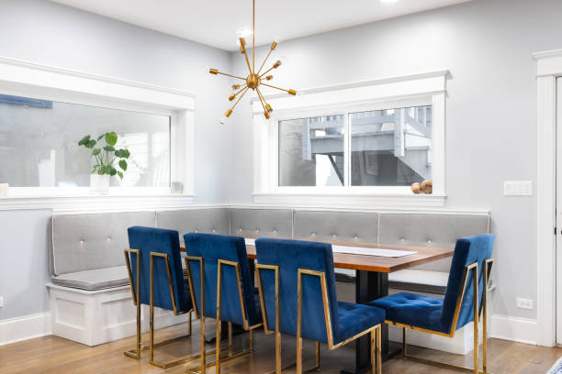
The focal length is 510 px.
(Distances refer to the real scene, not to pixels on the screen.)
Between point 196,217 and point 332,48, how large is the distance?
6.50 feet

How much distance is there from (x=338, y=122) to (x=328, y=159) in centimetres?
36

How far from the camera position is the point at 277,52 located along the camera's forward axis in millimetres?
4930

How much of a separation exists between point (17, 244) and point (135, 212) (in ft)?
3.01

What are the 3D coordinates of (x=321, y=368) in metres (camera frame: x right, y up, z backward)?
(0.24, -1.08, -3.01)

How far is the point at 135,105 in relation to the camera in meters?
4.54

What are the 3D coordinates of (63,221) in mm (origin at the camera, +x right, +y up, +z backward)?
(-1591, -252, -3732)

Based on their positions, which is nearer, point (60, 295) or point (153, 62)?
point (60, 295)

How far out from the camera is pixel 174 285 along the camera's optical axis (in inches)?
118

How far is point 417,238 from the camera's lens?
12.9 feet

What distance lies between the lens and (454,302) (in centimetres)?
253

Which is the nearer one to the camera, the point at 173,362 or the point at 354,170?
the point at 173,362

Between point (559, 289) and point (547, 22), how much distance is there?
1.83 m

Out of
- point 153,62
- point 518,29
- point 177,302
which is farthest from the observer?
point 153,62

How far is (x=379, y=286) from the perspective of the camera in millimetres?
3047

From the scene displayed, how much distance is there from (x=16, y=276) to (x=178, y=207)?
57.7 inches

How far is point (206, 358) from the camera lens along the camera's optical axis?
3188mm

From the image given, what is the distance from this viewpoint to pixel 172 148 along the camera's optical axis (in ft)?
16.2

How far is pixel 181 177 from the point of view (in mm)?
4902

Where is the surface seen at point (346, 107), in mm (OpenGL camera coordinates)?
(592, 717, -4598)

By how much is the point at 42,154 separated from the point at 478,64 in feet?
11.1

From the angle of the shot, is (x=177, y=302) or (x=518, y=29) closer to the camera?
(x=177, y=302)

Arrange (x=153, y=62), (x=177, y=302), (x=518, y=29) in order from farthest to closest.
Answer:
(x=153, y=62) → (x=518, y=29) → (x=177, y=302)
